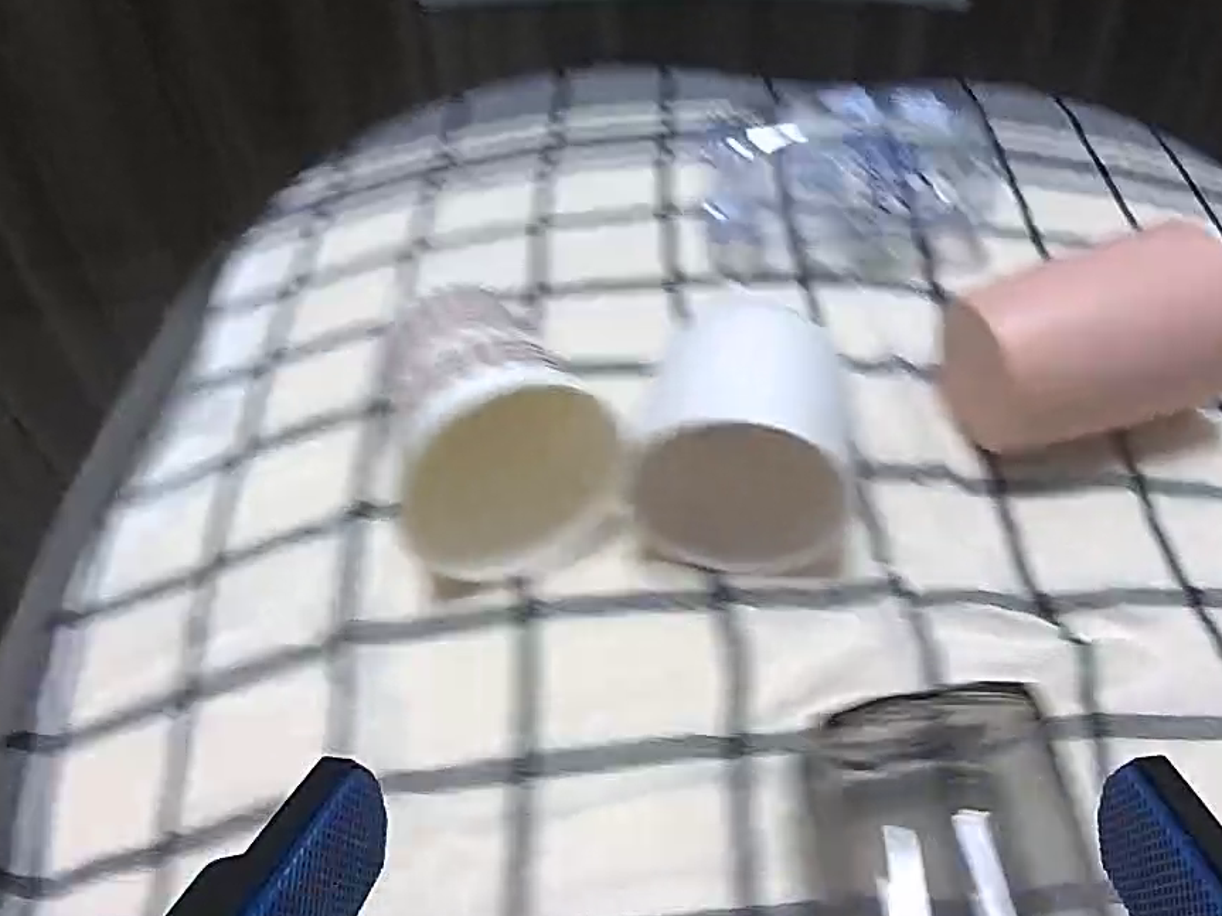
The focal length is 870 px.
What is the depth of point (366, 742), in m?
0.234
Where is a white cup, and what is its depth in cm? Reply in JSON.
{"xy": [745, 462], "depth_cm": 23.8}
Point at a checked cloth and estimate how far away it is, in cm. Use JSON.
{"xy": [612, 775], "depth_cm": 23.2}
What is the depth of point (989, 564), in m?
0.278
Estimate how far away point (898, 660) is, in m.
0.255
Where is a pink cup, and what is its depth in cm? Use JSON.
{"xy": [1091, 358], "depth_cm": 27.1}
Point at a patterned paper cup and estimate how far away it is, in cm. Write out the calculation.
Location: (497, 442)
Edge pixels: (392, 441), (618, 425)
Size in the image = √((618 - 392)² + (441 - 425)²) = 227 px
Physical size ≈ 6.5 cm
Distance from the camera = focal length × physical size / size in the image = 870 × 6.5 / 227 = 24.9 cm
